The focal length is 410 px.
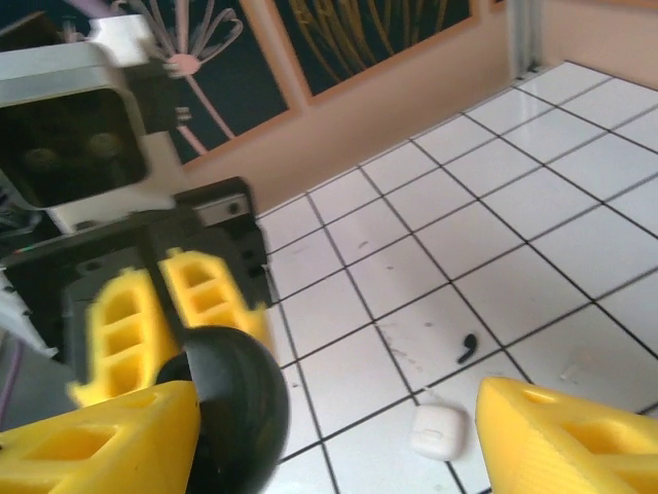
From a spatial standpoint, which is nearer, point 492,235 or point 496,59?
point 492,235

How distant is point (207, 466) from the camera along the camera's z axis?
0.09 m

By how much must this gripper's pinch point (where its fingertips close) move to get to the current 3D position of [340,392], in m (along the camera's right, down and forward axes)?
(0.011, 0.113, 0.332)

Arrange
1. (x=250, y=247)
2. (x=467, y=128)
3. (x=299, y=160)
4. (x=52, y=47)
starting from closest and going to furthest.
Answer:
(x=52, y=47) < (x=250, y=247) < (x=467, y=128) < (x=299, y=160)

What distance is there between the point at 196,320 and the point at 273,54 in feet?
1.96

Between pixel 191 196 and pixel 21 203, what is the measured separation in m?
0.06

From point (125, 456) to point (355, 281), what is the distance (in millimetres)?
464

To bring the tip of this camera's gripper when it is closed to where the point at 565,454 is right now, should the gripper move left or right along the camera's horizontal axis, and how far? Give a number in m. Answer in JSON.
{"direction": "right", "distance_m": 0.033}

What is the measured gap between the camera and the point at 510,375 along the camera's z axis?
377 mm

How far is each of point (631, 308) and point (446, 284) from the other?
6.92 inches

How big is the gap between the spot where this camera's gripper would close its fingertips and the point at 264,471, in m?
0.02

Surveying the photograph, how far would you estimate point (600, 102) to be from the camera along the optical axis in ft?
1.93

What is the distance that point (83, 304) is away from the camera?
132 mm

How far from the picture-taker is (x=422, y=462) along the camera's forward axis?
0.35 metres

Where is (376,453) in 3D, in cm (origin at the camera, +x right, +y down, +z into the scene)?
(4.4, 18.6, 37.2)

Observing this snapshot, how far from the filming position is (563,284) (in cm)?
41.8

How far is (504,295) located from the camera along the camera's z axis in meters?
0.43

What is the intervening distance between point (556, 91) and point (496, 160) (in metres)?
0.18

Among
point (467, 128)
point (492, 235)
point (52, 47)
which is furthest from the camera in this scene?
point (467, 128)

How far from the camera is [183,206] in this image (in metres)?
0.17

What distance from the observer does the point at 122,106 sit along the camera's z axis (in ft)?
0.39

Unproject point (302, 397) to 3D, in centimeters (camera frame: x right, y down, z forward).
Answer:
(-2.8, 15.7, 43.6)

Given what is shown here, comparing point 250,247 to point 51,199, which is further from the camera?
point 250,247

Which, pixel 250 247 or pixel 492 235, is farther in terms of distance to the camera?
pixel 492 235

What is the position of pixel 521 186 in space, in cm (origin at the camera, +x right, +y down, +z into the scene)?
(25.4, -8.5, 53.1)

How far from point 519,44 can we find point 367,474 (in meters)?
0.76

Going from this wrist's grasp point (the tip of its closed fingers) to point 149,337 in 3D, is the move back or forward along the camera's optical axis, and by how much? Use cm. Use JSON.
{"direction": "forward", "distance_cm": 3.4}
